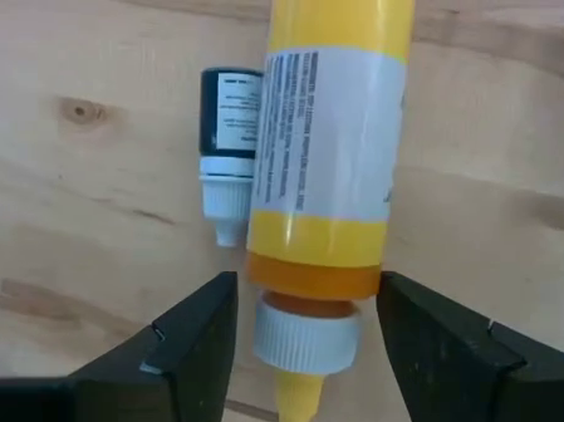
Compared with the jaws, the dark vial at <230, 126> is off to the left.
Looking through the camera, the yellow food coloring bottle at <329, 151> is about 3 inches away.
